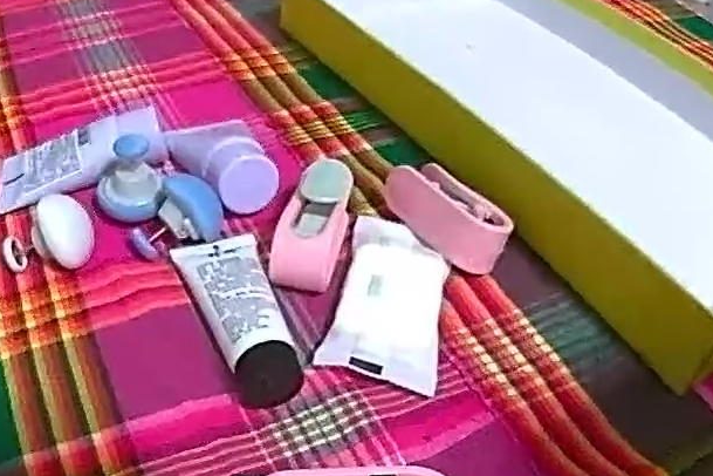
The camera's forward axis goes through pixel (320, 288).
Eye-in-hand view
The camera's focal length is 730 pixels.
In metres, what is the displacement from the camera's optical center to the white packet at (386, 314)? Use the axes x right, y down, z forward. -> (0.020, 0.002, 0.221)
Assuming the axes x right, y down, z forward, what is the location of the white tube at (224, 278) in metres relative to the camera? -> (-0.030, -0.009, 0.221)
